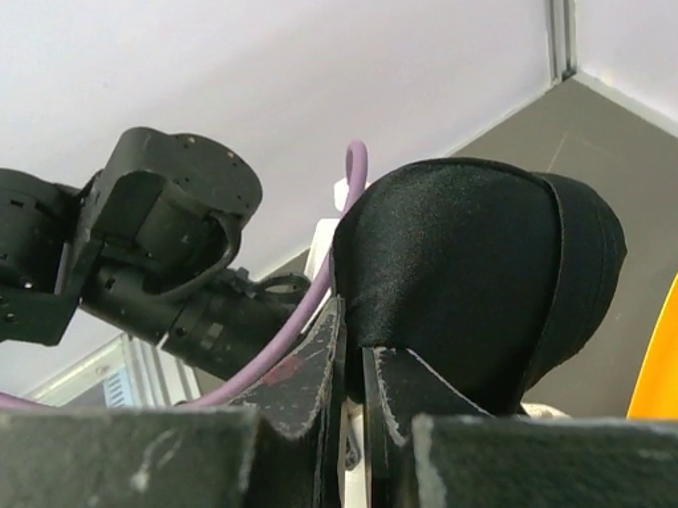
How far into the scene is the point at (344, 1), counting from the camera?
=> 0.613 m, roughly.
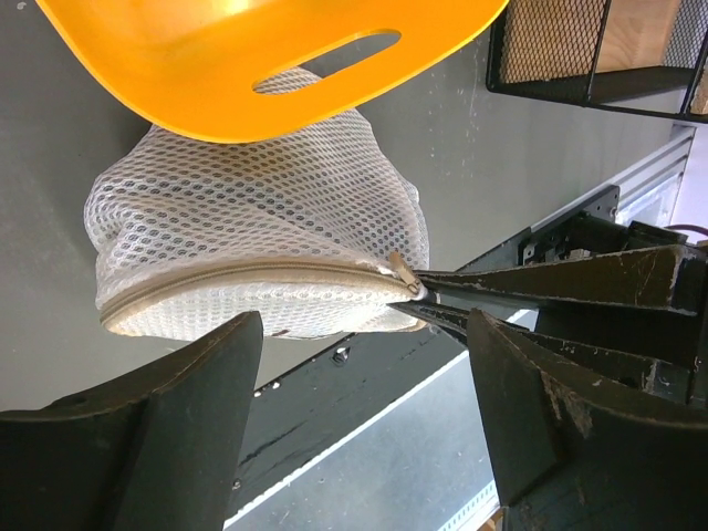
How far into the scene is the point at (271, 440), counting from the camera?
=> 0.390 m, roughly.
